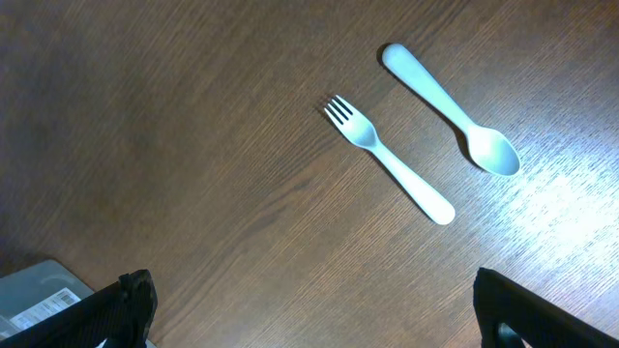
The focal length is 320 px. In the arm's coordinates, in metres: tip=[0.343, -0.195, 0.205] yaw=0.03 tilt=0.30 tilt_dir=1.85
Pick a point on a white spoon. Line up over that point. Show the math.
White spoon: at (493, 153)
Going straight down, the gripper lands at: (324, 178)
Gap right in the image ≈ 0.153 m
Gap up in the image ≈ 0.028 m
Image right, in the arm's axes = (cos(yaw), sin(yaw)) = (cos(0.03), sin(0.03)) = (1.000, 0.030)
Image up, in the arm's axes = (-sin(yaw), cos(yaw)) = (-0.030, 1.000)
Move = gap right × image right + gap up × image up = 0.153 × (1.000, 0.030) + 0.028 × (-0.030, 1.000) = (0.152, 0.033) m
Goal = tip + move = (0.343, -0.195) + (0.152, 0.033) = (0.495, -0.162) m
Distance to move = √(0.152² + 0.033²) = 0.156 m
Lined up already (within 0.02 m)? 0.156 ≥ 0.02, so no
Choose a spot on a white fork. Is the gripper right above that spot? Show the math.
White fork: at (355, 127)
Going straight down, the gripper lands at: (324, 178)
Gap right in the image ≈ 0.028 m
Gap up in the image ≈ 0.050 m
Image right, in the arm's axes = (cos(yaw), sin(yaw)) = (cos(0.03), sin(0.03)) = (1.000, 0.030)
Image up, in the arm's axes = (-sin(yaw), cos(yaw)) = (-0.030, 1.000)
Move = gap right × image right + gap up × image up = 0.028 × (1.000, 0.030) + 0.050 × (-0.030, 1.000) = (0.026, 0.051) m
Goal = tip + move = (0.343, -0.195) + (0.026, 0.051) = (0.369, -0.144) m
Distance to move = √(0.026² + 0.051²) = 0.057 m
Lined up (within 0.02 m)? 0.057 ≥ 0.02, so no
